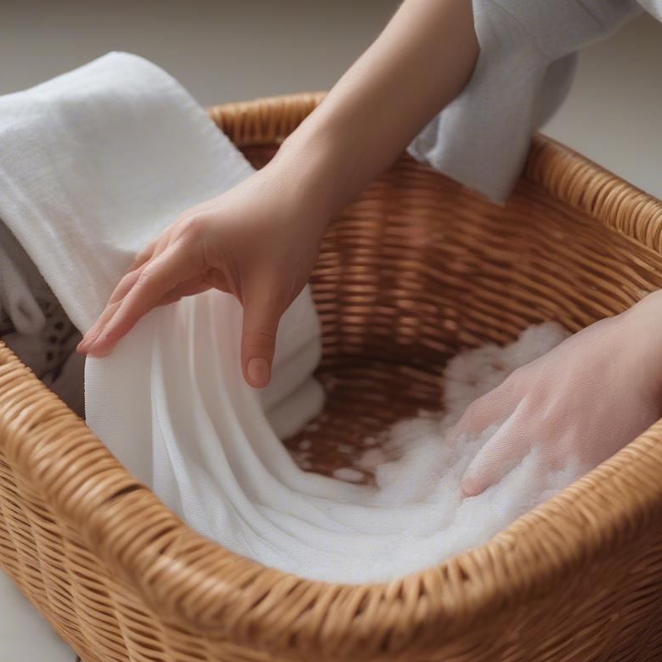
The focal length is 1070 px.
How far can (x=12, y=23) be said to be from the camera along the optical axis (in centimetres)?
154

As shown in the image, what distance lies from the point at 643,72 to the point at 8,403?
116cm

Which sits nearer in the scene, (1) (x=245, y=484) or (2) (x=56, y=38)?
(1) (x=245, y=484)

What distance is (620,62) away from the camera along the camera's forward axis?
4.96ft

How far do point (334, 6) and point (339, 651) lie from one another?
1.29 metres

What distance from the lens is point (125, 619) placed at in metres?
0.60

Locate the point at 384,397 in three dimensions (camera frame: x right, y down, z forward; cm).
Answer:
(5, 6, 93)

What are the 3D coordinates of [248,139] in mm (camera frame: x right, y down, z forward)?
(-69, -162, 910)

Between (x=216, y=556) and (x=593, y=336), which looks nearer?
(x=216, y=556)

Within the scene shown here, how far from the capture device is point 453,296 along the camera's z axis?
92cm

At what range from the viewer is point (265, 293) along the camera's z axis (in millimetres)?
716

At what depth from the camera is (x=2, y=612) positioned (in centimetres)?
81

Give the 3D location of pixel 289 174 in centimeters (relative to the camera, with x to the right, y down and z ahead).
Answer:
(-3, -11, 75)

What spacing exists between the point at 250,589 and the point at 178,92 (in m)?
0.52

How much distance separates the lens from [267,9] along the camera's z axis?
1588 mm

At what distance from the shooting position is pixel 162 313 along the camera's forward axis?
737 millimetres

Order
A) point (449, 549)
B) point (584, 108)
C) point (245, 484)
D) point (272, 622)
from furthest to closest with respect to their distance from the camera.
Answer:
point (584, 108)
point (245, 484)
point (449, 549)
point (272, 622)

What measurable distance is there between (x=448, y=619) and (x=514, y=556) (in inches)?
1.8

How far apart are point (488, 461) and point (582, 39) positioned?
34 cm

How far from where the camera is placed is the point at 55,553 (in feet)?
2.14

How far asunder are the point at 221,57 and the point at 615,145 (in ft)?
1.77

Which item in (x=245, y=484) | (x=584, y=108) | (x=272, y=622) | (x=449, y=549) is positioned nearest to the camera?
(x=272, y=622)

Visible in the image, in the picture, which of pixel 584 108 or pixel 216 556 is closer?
pixel 216 556
